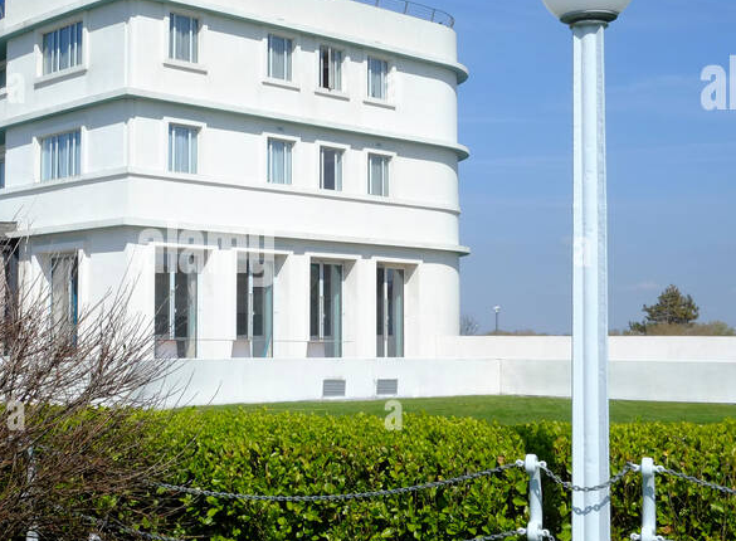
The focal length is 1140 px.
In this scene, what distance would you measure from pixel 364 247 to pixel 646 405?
12897mm

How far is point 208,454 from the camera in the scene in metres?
6.30

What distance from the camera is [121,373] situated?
22.3 ft

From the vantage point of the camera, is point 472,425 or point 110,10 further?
point 110,10

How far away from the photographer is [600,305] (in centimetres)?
550

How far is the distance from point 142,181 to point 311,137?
6.42 m

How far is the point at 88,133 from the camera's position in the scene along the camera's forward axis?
29.5m

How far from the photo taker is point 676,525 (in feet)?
18.3

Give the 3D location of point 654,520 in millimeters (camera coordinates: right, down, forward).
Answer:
(1308, 1156, 5448)

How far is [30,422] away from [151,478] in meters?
0.74

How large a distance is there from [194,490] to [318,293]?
27.3 metres

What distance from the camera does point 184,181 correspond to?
1166 inches

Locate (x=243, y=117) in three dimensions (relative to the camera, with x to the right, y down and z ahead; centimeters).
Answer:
(-344, -421, 3130)

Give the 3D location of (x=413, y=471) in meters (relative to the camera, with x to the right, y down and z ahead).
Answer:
(0.23, 1.03, 5.92)

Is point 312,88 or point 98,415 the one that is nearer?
point 98,415

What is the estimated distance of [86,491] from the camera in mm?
5981

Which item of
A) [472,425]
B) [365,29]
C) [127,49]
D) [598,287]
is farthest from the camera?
[365,29]

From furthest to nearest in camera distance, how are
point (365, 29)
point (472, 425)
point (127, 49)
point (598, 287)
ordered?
point (365, 29) → point (127, 49) → point (472, 425) → point (598, 287)

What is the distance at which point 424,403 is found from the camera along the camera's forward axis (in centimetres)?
2553

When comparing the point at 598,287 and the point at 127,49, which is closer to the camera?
the point at 598,287

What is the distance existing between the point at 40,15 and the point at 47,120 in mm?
2899

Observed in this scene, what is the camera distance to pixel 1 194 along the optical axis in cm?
3153

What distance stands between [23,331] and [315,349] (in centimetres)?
2618
